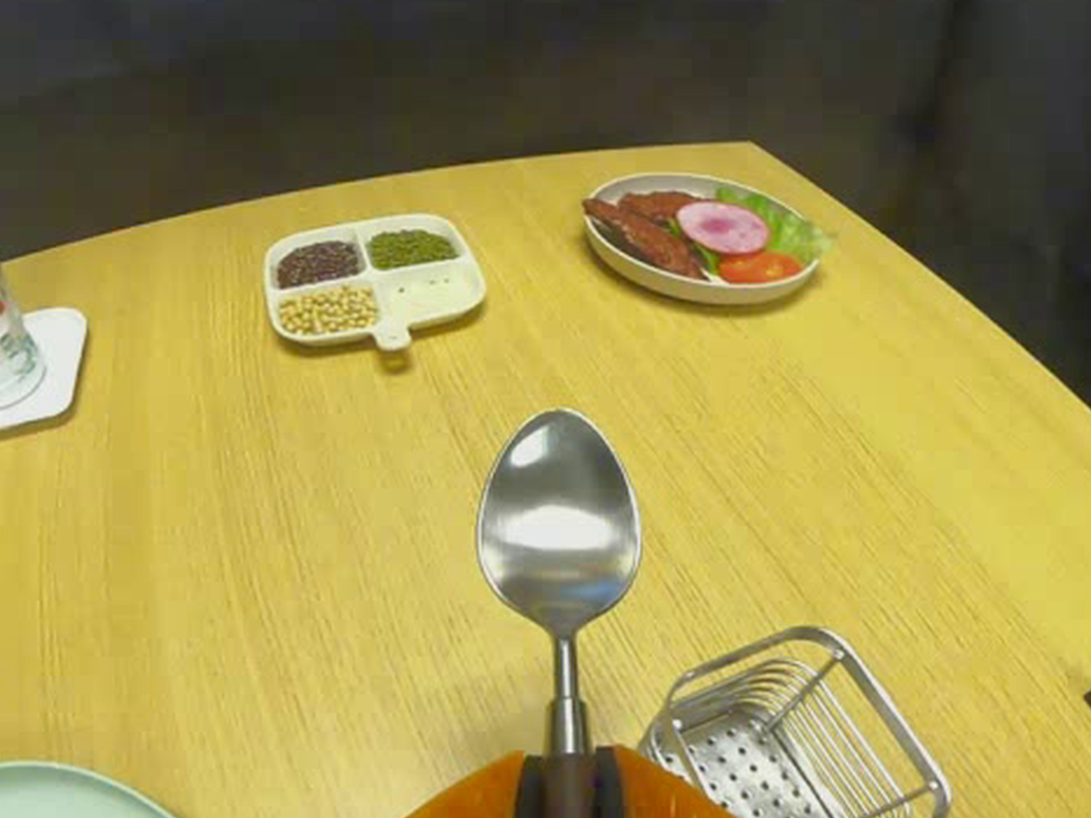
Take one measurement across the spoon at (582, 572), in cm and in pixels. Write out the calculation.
Actual size ≈ 3.5 cm
Opposite edges: (507, 605), (640, 547)
Size in the image = √((640 - 507)² + (605 - 547)²) = 145 px
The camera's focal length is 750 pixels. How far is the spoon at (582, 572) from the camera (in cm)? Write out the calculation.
Distance = focal length · actual size / size in the image = 750 · 3.5 / 145 = 18.1 cm
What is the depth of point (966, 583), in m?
0.38
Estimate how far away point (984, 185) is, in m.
0.74
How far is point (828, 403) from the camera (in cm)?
48.8
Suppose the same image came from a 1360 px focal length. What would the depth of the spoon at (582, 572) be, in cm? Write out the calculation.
Distance = focal length · actual size / size in the image = 1360 · 3.5 / 145 = 32.8 cm
